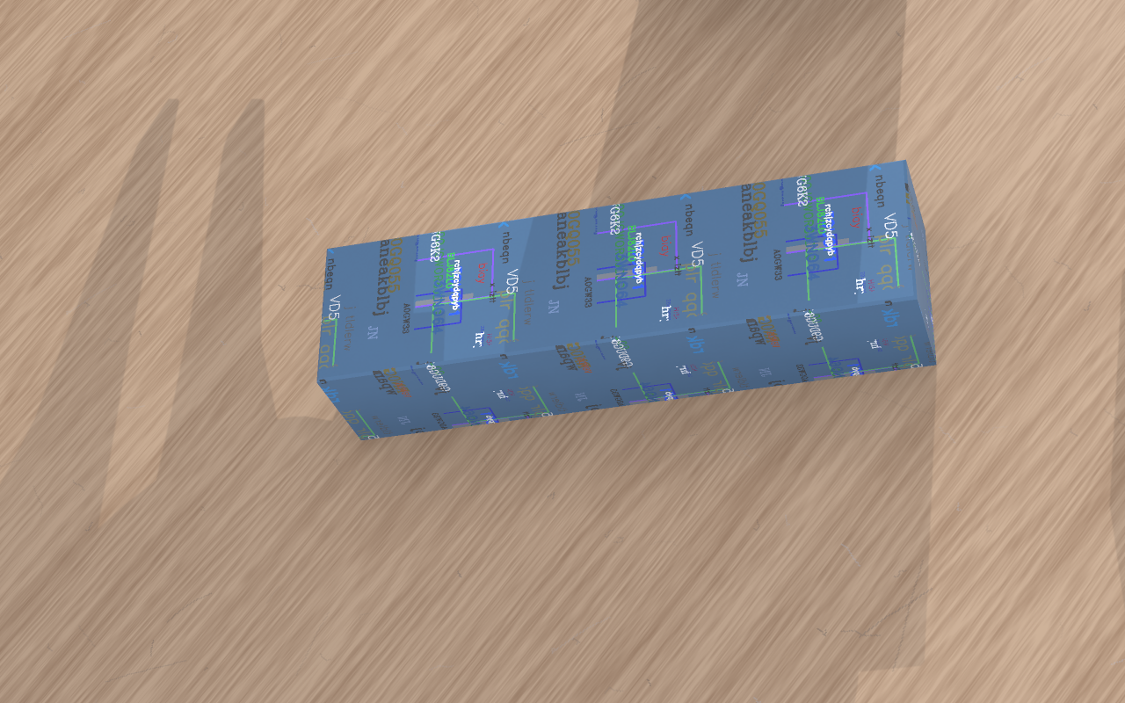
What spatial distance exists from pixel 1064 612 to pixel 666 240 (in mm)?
154

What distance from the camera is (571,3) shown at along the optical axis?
2.502ft

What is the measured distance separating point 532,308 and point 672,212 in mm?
50

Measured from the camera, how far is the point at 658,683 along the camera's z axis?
63.0cm

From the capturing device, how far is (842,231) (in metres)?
0.640

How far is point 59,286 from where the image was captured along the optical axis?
765 millimetres

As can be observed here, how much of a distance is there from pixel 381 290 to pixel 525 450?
64 mm

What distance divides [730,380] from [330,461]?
0.128 m

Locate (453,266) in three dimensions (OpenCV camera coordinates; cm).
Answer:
(-3.2, -2.5, 67.3)

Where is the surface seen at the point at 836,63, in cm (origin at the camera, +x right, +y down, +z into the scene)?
(8.7, -9.1, 71.9)

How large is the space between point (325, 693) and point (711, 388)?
0.471ft

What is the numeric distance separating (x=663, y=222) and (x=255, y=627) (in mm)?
171

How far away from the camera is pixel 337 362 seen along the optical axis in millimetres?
668

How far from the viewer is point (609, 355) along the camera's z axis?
2.138ft

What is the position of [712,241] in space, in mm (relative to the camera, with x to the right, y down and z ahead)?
(43, -32, 651)

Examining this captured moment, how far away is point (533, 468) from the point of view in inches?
26.62

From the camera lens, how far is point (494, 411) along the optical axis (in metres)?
0.681

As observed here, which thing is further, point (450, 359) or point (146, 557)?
point (146, 557)

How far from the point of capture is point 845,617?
24.57 inches
